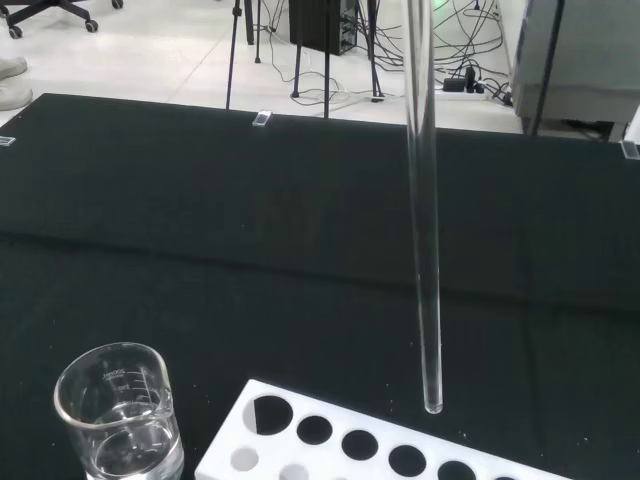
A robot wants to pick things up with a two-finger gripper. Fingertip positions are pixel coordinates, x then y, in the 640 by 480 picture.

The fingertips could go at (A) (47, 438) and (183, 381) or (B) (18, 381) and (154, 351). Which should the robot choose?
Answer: A

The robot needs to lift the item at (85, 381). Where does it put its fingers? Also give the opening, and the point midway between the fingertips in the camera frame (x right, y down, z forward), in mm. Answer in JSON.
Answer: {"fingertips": [[46, 439], [187, 386]], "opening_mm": 89, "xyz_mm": [-131, 111, 397]}

